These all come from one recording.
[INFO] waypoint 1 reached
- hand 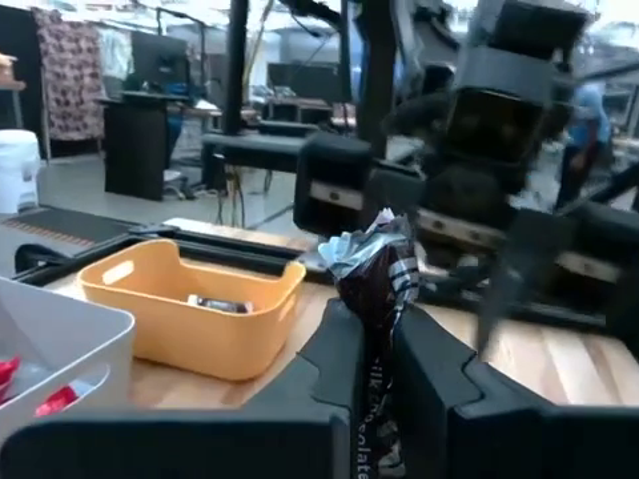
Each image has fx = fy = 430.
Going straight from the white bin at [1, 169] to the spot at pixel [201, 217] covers 154.9 cm.
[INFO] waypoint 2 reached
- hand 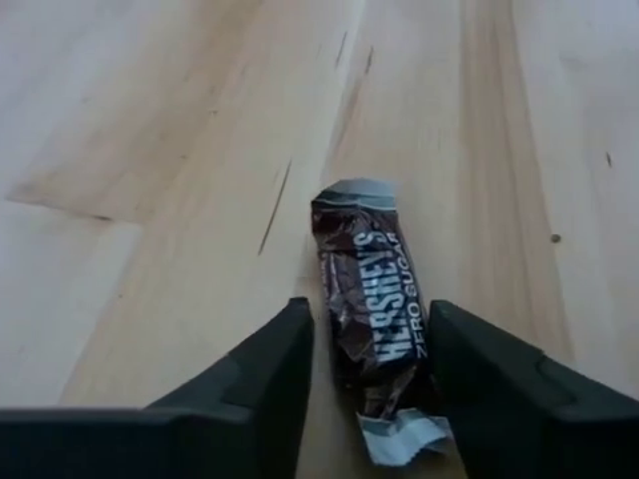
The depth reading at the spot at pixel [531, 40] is 17.1 cm.
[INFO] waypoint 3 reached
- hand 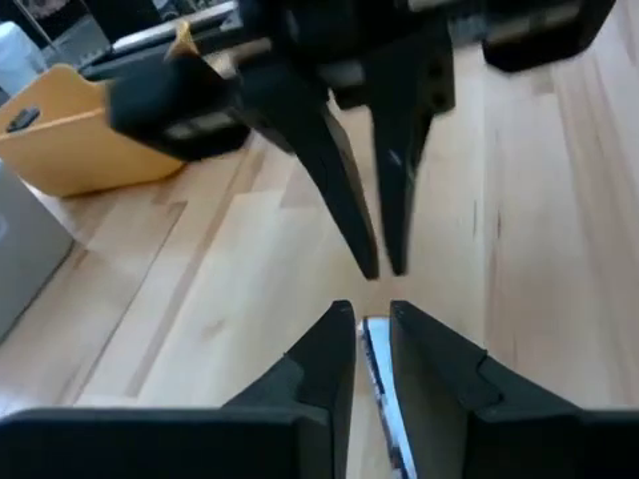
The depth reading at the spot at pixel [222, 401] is 21.2 cm.
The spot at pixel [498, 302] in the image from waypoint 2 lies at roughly 10.8 cm from the camera.
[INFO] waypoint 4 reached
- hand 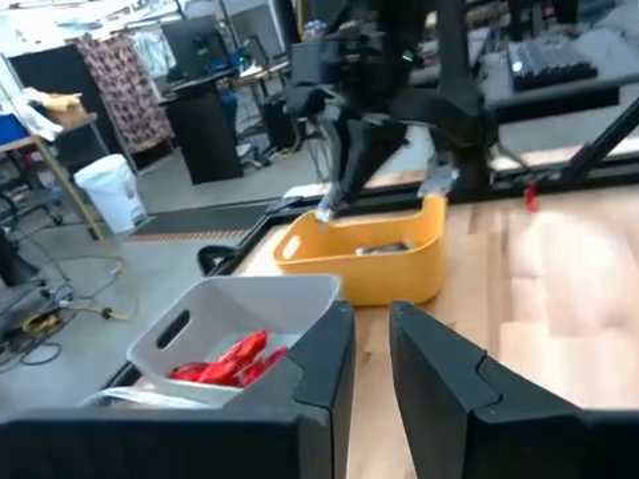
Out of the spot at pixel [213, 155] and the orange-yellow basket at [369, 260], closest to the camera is the orange-yellow basket at [369, 260].
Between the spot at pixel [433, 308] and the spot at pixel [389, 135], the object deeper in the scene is the spot at pixel [433, 308].
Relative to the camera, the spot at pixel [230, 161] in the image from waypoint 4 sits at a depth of 446.7 cm.
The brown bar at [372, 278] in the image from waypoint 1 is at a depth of 9.6 cm.
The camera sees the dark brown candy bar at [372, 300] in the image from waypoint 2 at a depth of 9.3 cm.
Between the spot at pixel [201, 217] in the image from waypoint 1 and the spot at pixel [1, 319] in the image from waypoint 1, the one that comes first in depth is the spot at pixel [1, 319] in the image from waypoint 1.
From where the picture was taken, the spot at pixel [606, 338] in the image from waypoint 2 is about 10.5 cm away.
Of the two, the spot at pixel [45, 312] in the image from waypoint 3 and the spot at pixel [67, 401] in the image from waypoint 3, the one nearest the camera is the spot at pixel [67, 401] in the image from waypoint 3.
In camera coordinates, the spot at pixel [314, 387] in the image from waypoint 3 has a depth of 6.3 cm.
